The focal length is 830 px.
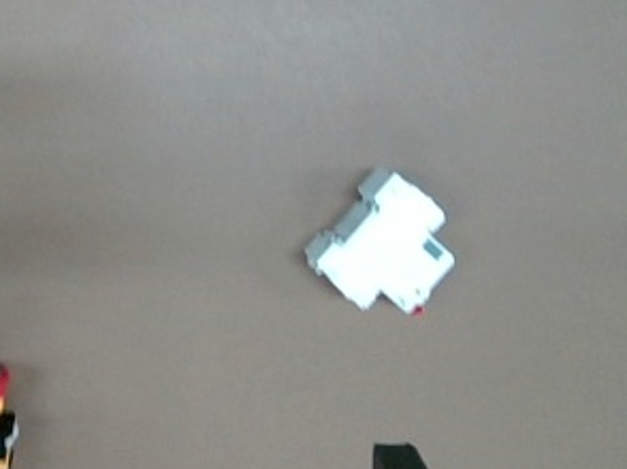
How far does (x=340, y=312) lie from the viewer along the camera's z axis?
55.4 centimetres

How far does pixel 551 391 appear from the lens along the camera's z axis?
60.1 cm

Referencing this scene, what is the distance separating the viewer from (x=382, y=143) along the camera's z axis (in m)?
0.537

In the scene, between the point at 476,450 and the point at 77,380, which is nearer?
the point at 77,380

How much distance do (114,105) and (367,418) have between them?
10.53 inches

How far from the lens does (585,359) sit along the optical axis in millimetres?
602

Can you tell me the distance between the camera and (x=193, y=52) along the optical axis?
0.496 metres

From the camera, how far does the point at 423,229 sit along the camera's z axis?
51.8cm

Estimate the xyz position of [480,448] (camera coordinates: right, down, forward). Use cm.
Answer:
(11.0, 14.4, 59.8)

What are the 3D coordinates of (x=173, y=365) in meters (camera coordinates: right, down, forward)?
(-0.091, 0.084, 0.535)

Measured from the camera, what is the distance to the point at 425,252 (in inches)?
20.54

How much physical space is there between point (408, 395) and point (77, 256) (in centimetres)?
23.9

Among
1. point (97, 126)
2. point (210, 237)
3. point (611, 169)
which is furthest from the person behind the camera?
point (611, 169)

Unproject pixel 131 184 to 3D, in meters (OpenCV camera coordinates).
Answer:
(-0.114, -0.031, 0.504)

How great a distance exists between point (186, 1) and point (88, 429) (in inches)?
11.05

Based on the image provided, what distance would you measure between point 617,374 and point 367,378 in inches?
6.89

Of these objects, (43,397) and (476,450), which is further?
(476,450)

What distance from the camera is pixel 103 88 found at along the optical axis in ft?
1.600

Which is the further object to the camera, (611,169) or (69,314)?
(611,169)

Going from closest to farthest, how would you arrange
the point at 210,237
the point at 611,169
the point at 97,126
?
the point at 97,126 < the point at 210,237 < the point at 611,169

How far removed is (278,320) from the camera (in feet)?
1.790

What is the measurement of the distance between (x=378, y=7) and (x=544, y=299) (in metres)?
0.226

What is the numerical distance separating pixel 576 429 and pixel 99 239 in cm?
35.3
